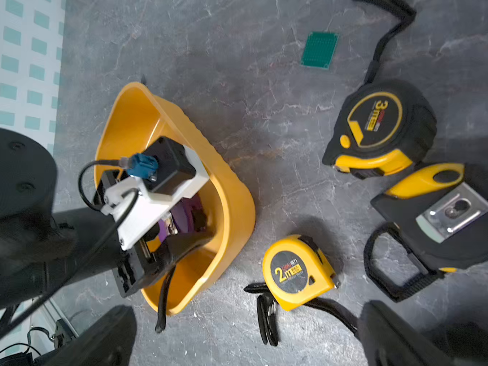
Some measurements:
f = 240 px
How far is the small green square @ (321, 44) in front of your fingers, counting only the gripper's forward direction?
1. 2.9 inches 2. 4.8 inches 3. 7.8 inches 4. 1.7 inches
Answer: 3
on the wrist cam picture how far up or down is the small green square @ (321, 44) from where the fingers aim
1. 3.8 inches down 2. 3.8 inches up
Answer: 2
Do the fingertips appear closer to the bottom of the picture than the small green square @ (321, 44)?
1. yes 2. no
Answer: 1
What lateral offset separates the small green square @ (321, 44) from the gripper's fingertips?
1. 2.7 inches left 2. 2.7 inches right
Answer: 2
